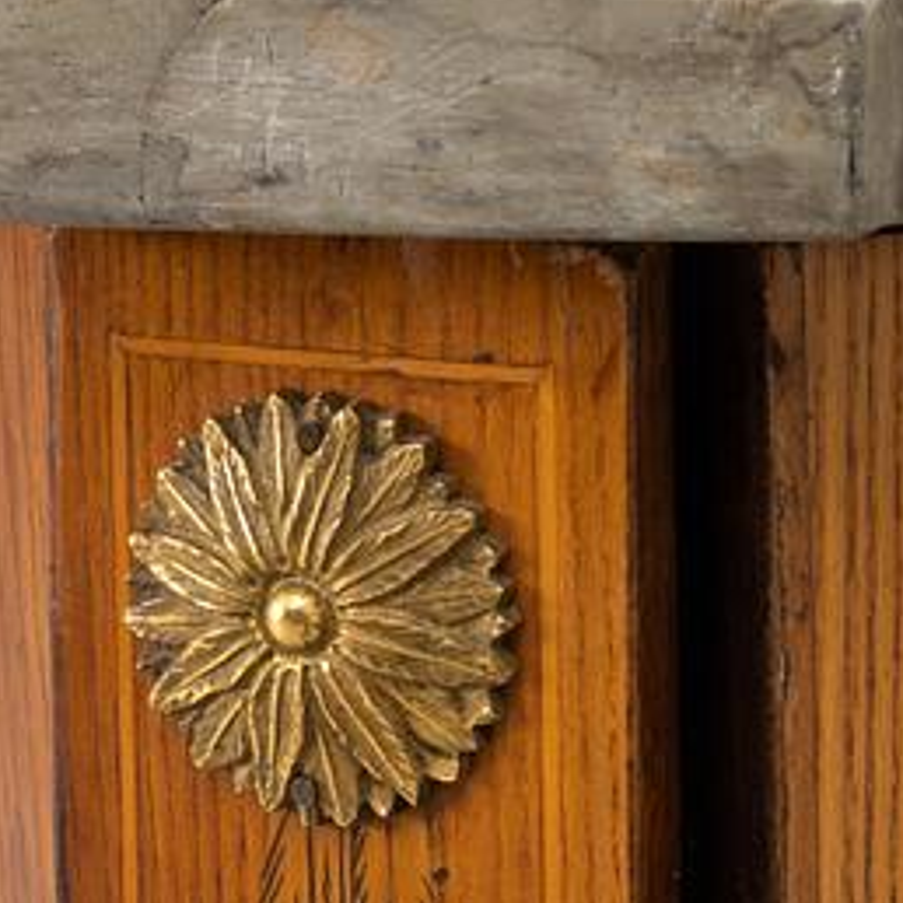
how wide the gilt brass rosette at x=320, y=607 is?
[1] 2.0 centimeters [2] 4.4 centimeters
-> 2
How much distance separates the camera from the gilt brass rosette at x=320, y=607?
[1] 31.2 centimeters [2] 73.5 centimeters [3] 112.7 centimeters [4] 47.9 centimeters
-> 2
